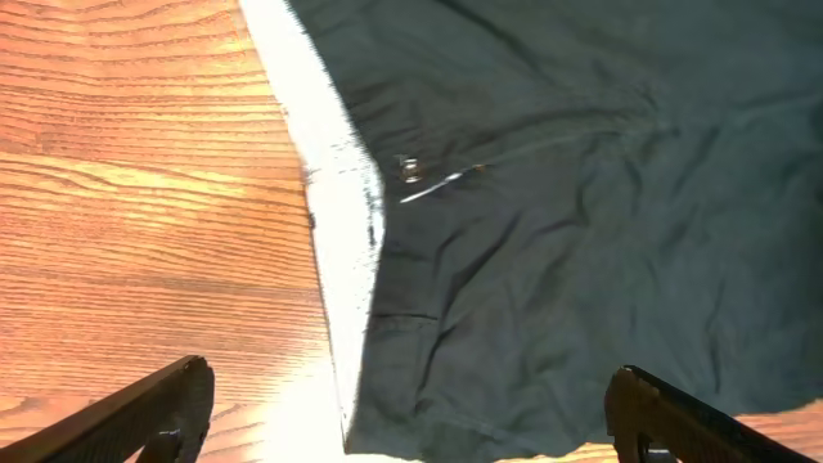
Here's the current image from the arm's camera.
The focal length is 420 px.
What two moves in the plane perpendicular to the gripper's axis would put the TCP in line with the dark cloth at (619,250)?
162 millimetres to the right, then 84 millimetres down.

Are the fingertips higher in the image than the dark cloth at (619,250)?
No.

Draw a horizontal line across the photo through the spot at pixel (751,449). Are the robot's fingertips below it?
No.

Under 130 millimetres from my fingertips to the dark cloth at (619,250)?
No.

